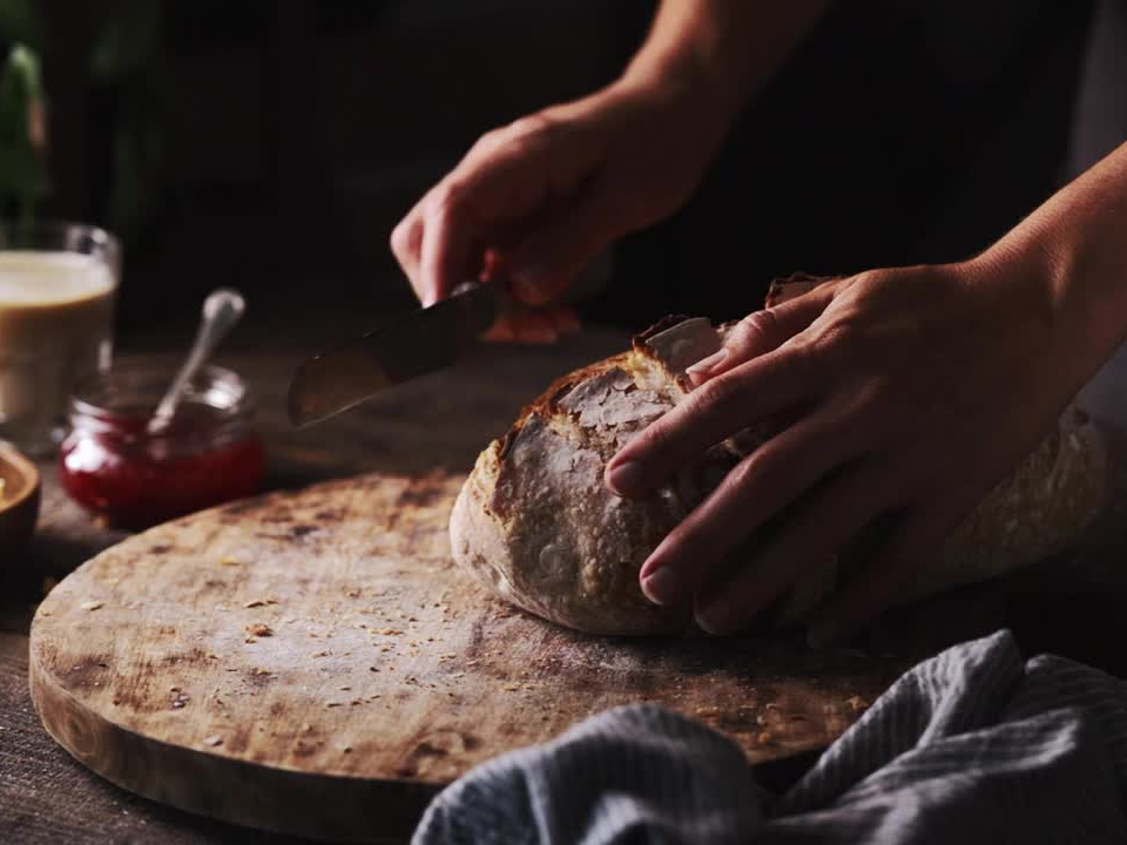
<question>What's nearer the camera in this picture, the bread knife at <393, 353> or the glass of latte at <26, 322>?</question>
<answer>bread knife</answer>
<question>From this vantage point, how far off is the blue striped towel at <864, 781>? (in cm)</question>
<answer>87.6</answer>
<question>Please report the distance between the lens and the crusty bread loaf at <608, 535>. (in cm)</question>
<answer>98.5</answer>
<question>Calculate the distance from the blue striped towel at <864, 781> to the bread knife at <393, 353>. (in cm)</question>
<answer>34.4</answer>
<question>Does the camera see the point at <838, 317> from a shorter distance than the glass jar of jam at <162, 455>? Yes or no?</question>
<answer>yes</answer>
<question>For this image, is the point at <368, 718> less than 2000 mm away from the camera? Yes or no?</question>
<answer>yes</answer>
